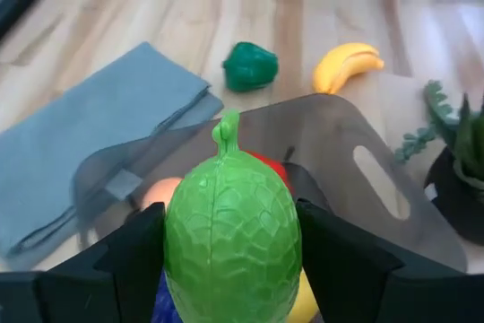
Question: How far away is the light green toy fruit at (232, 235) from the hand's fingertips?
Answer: It measures 3.2cm.

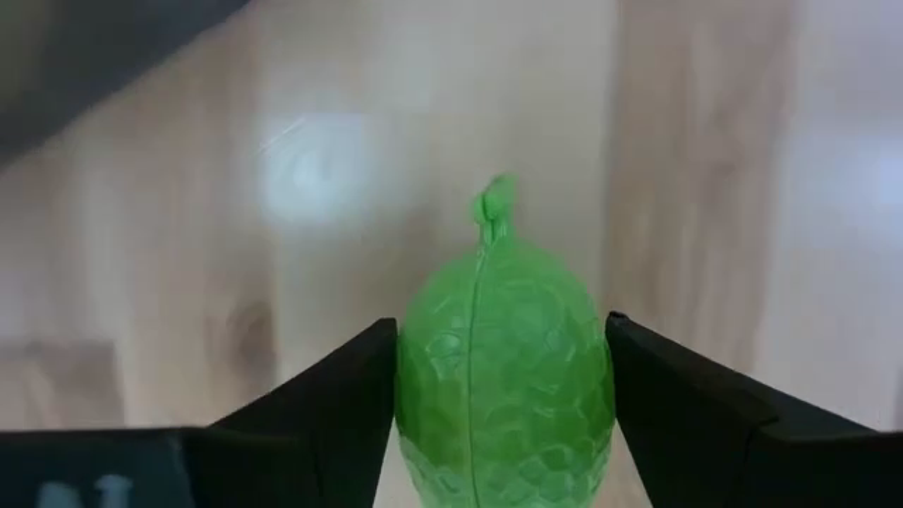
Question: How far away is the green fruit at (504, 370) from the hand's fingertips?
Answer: It measures 3.2cm.

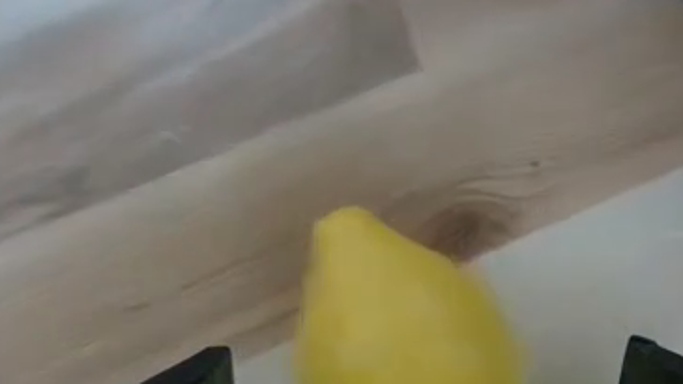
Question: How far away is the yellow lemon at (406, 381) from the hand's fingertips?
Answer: It measures 0.6cm.

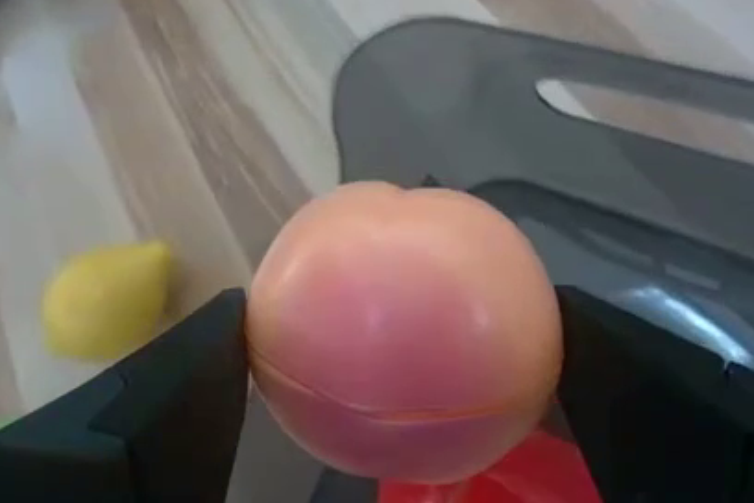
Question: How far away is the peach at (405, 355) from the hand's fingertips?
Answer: It measures 2.6cm.

